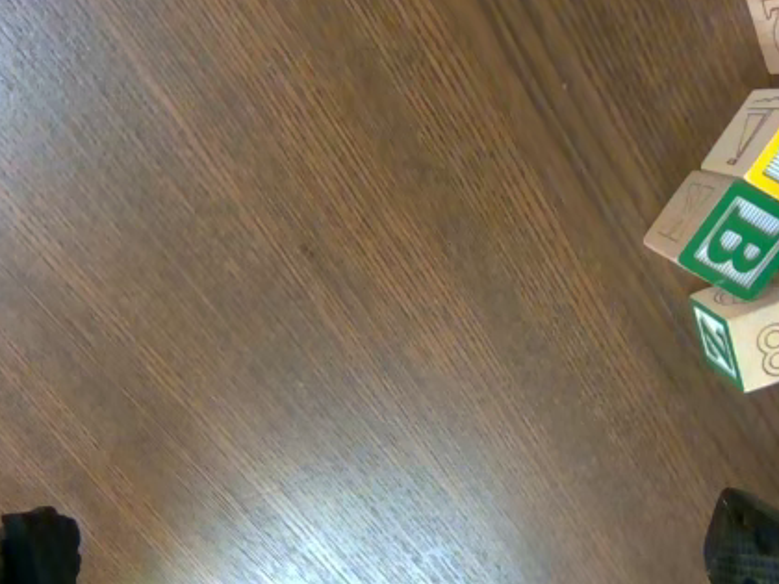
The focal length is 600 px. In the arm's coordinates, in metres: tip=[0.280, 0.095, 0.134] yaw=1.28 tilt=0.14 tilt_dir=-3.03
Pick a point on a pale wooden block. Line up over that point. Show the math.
Pale wooden block: pixel (766, 334)
Going straight down, the gripper lands at: (392, 293)
Error right in the image ≈ 0.125 m
Error up in the image ≈ -0.002 m
Image right, in the arm's axes = (cos(yaw), sin(yaw)) = (cos(1.28), sin(1.28)) = (0.287, 0.958)
Image up, in the arm's axes = (-sin(yaw), cos(yaw)) = (-0.958, 0.287)
Move = error right * image right + error up * image up = 0.125 * (0.287, 0.958) + (-0.002) * (-0.958, 0.287) = (0.038, 0.119) m
Goal = tip + move = (0.280, 0.095) + (0.038, 0.119) = (0.318, 0.214) m
Distance to move = sqrt(0.038^2 + 0.119^2) = 0.125 m
Lined up before the move (within 0.02 m)? 0.125 >= 0.02, so no
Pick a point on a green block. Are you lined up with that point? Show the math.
Green block: pixel (750, 234)
Going straight down, the gripper lands at: (392, 293)
Error right in the image ≈ 0.113 m
Error up in the image ≈ 0.031 m
Image right, in the arm's axes = (cos(yaw), sin(yaw)) = (cos(1.28), sin(1.28)) = (0.287, 0.958)
Image up, in the arm's axes = (-sin(yaw), cos(yaw)) = (-0.958, 0.287)
Move = error right * image right + error up * image up = 0.113 * (0.287, 0.958) + 0.031 * (-0.958, 0.287) = (0.003, 0.117) m
Goal = tip + move = (0.280, 0.095) + (0.003, 0.117) = (0.283, 0.212) m
Distance to move = sqrt(0.003^2 + 0.117^2) = 0.117 m
Lined up (within 0.02 m)? 0.117 >= 0.02, so no
